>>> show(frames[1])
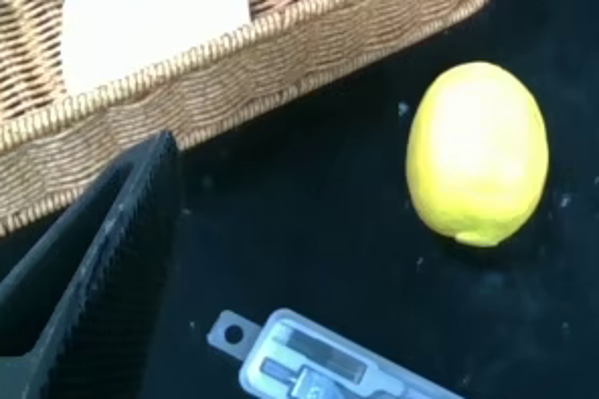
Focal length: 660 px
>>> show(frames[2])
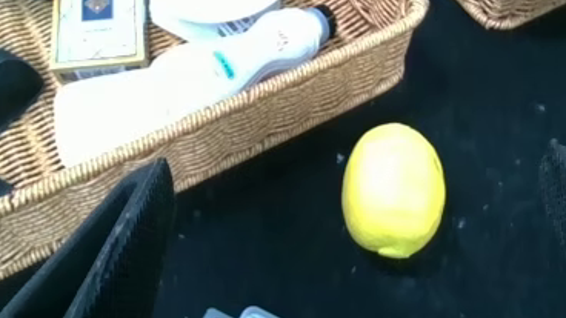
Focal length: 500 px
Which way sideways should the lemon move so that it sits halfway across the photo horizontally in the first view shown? left
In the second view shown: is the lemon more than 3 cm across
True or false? true
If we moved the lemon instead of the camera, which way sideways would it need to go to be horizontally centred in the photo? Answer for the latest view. left
